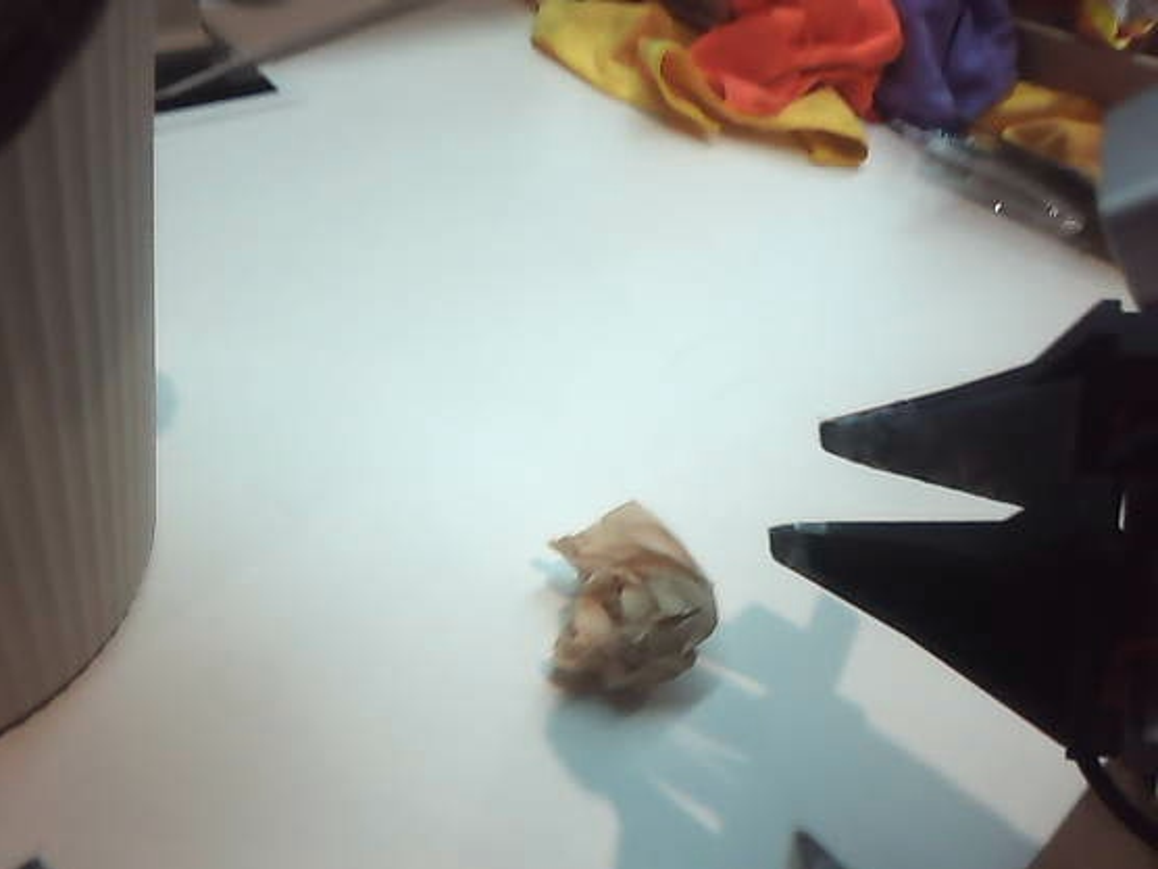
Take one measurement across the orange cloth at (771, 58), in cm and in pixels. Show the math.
Physical size ≈ 15.4 cm
Edge pixels: (694, 58), (892, 58)
Size in pixels = 892 − 694 = 198 px
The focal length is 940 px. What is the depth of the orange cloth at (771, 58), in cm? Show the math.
Depth = focal length × physical size / size in pixels = 940 × 15.4 / 198 = 73.1 cm
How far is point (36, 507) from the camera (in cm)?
23.6
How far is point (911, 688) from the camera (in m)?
0.396
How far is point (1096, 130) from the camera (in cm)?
70.3
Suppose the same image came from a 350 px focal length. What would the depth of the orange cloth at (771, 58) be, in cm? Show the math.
Depth = focal length × physical size / size in pixels = 350 × 15.4 / 198 = 27.2 cm
